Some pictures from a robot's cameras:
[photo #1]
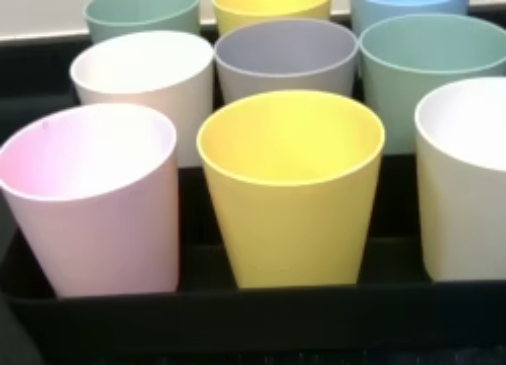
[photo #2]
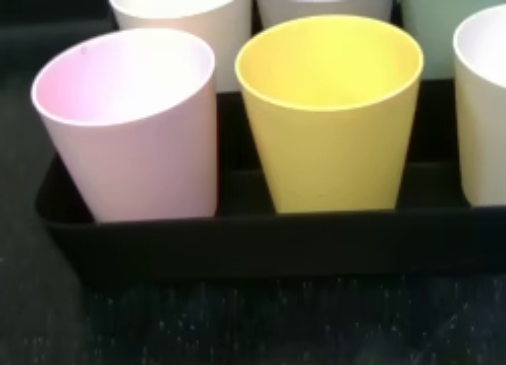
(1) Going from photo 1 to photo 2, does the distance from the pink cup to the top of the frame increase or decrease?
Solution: decrease
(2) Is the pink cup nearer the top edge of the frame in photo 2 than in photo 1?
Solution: yes
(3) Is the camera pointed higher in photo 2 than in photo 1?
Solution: no
